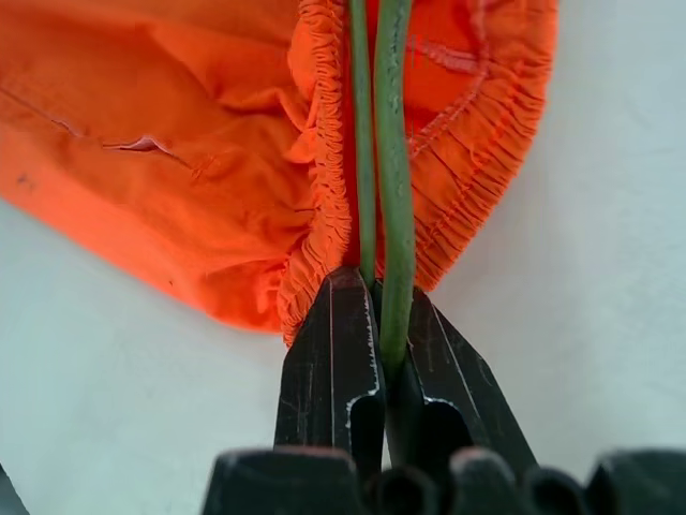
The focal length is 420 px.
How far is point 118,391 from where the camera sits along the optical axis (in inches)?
5.75

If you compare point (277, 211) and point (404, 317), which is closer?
point (404, 317)

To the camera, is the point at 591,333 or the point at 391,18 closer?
the point at 391,18

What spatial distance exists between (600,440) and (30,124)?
0.712ft

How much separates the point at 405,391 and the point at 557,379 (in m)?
0.093

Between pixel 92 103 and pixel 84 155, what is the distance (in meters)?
0.021

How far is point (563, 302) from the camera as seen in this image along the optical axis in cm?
13.7

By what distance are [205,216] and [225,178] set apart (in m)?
0.013

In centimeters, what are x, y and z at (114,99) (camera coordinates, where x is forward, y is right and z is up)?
(14.4, -7.6, 5.3)

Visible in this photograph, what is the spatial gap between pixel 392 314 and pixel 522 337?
0.085 m

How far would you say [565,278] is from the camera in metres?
0.138

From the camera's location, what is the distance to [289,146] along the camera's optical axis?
4.86 inches

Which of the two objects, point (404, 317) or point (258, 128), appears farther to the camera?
point (258, 128)

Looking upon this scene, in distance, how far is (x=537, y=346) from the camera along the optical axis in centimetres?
13.4

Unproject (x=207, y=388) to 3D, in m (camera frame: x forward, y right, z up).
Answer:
(0.143, -0.044, -0.046)

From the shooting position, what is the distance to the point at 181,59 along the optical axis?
0.137m

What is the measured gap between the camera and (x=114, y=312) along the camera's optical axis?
15.2cm

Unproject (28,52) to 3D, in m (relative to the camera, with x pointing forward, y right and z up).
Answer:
(0.155, -0.114, 0.075)

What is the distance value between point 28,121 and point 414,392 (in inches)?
6.45

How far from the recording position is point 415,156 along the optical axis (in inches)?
3.84

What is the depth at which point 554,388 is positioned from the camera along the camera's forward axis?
0.432ft
